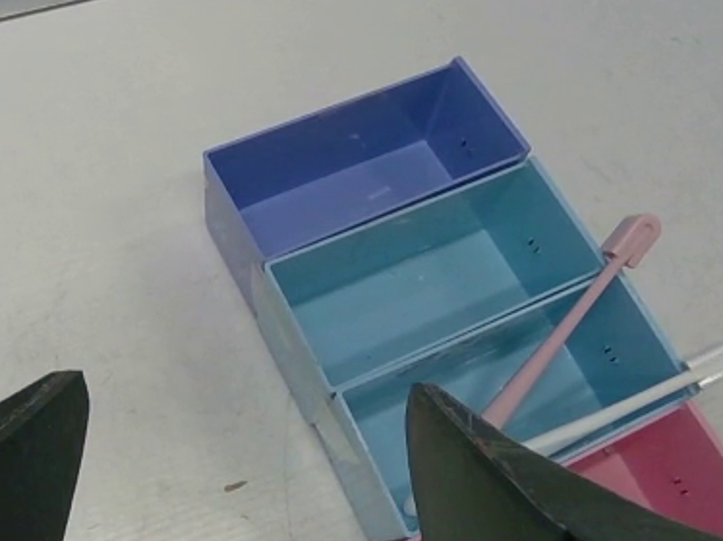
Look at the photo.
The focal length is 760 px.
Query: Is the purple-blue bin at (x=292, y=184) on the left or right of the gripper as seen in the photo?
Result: right
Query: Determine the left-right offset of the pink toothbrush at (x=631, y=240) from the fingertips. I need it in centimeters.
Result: right by 18.6 centimetres
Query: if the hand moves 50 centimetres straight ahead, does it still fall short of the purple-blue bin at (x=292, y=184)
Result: no
